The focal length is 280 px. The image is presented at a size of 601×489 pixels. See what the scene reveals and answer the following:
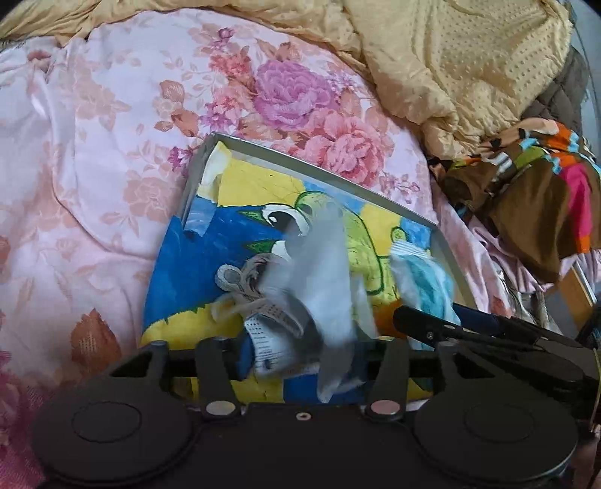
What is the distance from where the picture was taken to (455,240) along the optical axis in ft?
1.431

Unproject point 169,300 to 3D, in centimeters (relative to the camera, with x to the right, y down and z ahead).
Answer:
(-7.6, 2.4, 14.6)

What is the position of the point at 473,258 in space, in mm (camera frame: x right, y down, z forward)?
(280, -2, 405)

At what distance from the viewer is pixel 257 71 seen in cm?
30.8

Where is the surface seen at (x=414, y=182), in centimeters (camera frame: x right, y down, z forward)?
(19.5, -13.6, 45.9)

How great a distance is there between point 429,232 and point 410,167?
0.430ft

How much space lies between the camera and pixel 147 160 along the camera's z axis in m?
0.227

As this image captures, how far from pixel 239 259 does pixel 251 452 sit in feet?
0.625

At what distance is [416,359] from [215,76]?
1.141 feet

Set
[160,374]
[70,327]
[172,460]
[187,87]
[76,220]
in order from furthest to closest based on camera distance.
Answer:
[187,87], [76,220], [70,327], [160,374], [172,460]

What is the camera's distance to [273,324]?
12.7 centimetres

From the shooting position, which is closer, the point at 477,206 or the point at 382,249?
the point at 382,249

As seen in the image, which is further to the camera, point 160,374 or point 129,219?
point 129,219

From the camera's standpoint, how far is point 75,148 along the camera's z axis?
0.559 ft

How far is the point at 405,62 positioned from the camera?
1.254 ft

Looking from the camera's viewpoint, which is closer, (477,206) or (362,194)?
(362,194)

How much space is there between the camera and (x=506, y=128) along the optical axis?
0.451 m

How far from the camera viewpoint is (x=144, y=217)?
0.196m

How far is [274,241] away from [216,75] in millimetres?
222

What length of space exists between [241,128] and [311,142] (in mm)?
101

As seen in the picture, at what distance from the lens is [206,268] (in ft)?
0.659

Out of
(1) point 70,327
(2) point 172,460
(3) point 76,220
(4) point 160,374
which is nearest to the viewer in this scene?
(2) point 172,460

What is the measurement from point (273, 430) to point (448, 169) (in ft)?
1.868
